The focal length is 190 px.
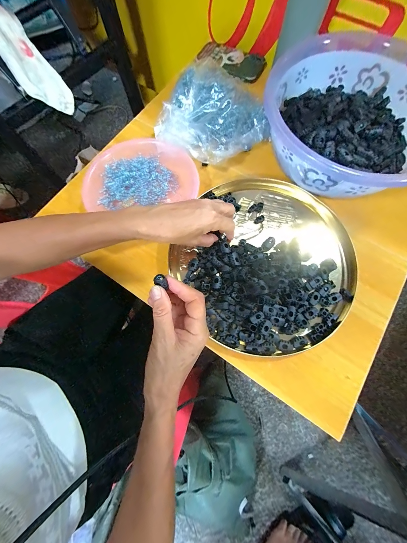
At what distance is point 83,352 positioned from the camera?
1.365 ft

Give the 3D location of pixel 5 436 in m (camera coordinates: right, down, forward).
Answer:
(-0.207, 0.172, 0.200)

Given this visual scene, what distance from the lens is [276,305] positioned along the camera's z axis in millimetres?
293

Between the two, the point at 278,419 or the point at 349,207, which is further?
the point at 278,419

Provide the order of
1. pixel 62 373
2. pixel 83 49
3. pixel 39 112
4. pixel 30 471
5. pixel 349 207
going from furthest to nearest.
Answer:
pixel 39 112 → pixel 83 49 → pixel 62 373 → pixel 349 207 → pixel 30 471

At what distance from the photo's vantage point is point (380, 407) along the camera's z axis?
27.32 inches

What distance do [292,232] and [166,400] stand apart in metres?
0.310

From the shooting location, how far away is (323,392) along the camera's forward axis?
0.271m

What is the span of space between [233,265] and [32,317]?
0.428m

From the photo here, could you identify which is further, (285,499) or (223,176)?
(285,499)

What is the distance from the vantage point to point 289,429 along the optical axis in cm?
67.7

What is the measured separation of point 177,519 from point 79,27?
1574 millimetres

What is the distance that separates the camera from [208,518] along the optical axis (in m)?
0.578

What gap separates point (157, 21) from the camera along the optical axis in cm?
65.1

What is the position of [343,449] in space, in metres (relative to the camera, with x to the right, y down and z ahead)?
(0.474, 0.604, 0.651)

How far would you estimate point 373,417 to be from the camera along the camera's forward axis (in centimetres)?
69.3

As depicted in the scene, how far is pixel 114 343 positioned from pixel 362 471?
904mm

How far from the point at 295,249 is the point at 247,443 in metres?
0.631

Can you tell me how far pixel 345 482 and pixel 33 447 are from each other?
35.95 inches

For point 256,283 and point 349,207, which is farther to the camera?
point 349,207

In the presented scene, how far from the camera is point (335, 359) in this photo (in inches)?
10.97

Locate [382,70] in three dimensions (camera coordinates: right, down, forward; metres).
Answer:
(0.318, -0.357, 0.340)

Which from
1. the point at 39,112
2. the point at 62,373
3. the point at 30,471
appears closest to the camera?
the point at 30,471
